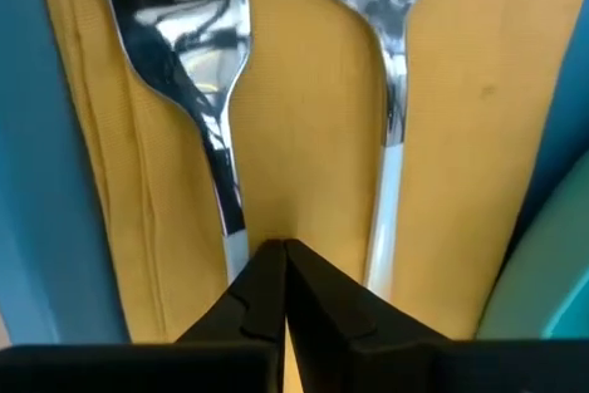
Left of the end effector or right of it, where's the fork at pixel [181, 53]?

left

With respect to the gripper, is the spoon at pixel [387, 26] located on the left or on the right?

right

